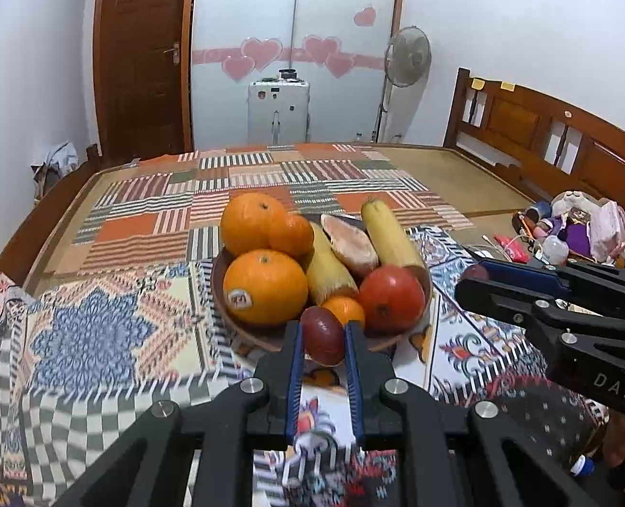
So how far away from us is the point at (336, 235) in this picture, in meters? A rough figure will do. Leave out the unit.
0.28

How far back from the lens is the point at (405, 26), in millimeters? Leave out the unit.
1645

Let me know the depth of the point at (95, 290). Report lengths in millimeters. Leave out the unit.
251

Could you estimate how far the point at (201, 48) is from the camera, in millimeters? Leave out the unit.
1500

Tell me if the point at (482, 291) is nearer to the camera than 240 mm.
Yes.

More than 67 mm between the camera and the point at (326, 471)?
Yes.

